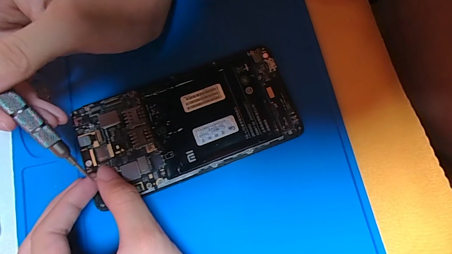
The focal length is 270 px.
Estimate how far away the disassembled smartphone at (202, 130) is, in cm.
19.0
